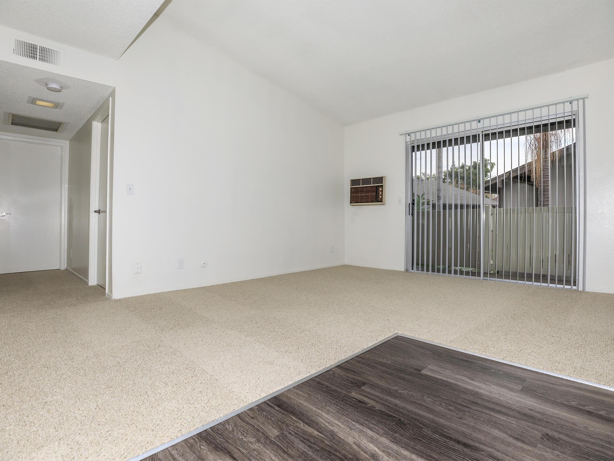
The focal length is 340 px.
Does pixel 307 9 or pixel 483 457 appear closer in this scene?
pixel 483 457

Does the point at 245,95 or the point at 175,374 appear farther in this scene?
the point at 245,95

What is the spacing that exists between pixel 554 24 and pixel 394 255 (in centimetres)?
359

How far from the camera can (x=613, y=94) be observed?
3960 mm

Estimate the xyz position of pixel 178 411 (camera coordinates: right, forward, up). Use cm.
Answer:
(-53, 138, -74)

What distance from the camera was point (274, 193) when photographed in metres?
5.15

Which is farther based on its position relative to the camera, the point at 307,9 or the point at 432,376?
the point at 307,9

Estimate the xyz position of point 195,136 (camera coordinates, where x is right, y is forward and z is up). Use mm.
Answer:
(-1366, 4093, 1158)

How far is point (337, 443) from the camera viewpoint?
1.18m

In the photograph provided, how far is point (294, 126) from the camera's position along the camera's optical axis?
217 inches

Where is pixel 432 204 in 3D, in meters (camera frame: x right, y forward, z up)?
(1.99, 5.38, 0.41)

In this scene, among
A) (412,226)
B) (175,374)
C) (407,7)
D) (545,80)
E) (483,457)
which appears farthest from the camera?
(412,226)

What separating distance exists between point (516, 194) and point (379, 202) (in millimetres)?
2010

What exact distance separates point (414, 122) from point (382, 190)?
1214 mm

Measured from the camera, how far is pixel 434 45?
3.83m

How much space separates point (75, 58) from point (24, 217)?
11.0 feet

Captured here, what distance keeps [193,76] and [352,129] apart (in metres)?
3.29

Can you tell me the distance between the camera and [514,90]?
4.62 m

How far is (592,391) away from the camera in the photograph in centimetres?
159

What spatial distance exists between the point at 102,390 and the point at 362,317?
6.36 feet

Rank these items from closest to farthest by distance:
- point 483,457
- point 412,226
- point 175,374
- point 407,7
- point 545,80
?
point 483,457 → point 175,374 → point 407,7 → point 545,80 → point 412,226

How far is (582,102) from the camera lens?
13.6ft

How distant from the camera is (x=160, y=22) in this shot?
12.4ft
